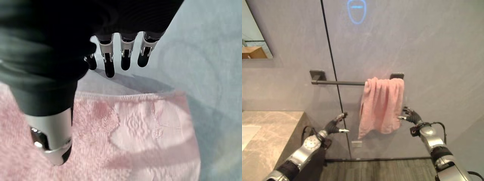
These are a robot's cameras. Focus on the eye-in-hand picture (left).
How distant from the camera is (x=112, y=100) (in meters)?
0.202

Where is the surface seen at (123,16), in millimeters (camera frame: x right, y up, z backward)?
(5, 45, -67)

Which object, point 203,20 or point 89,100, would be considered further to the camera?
point 203,20

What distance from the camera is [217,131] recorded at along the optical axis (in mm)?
306

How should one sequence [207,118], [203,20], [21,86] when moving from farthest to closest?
[207,118] > [203,20] > [21,86]

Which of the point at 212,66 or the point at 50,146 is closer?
the point at 50,146

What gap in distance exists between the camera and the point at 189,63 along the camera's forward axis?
0.239 m

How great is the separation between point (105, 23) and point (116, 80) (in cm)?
13.8

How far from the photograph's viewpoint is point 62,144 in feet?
0.255

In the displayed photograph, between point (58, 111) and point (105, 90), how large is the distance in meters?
0.133

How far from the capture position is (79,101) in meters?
0.186

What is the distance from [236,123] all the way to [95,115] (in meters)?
0.394

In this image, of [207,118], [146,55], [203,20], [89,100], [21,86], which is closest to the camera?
[21,86]

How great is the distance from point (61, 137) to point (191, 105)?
0.902 feet

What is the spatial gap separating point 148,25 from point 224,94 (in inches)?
12.74

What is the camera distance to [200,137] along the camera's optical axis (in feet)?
0.940

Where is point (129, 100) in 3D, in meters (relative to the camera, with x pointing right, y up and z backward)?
(0.025, -0.008, -0.211)

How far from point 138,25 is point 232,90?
1.160ft

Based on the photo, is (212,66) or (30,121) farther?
(212,66)

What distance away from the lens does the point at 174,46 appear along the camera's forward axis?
8.75 inches

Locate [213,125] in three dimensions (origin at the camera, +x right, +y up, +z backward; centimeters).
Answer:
(24.6, -7.5, -29.8)

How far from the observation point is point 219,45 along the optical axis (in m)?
0.253

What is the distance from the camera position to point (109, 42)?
121 mm
